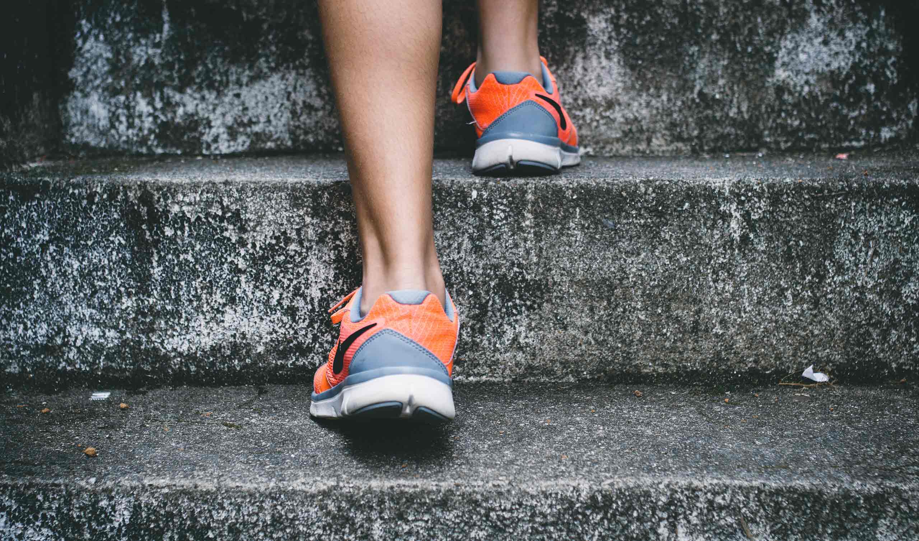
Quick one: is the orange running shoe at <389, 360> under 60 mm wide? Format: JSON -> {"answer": false}
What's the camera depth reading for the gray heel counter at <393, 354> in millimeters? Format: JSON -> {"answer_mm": 470}
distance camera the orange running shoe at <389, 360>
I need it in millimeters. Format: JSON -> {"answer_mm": 468}
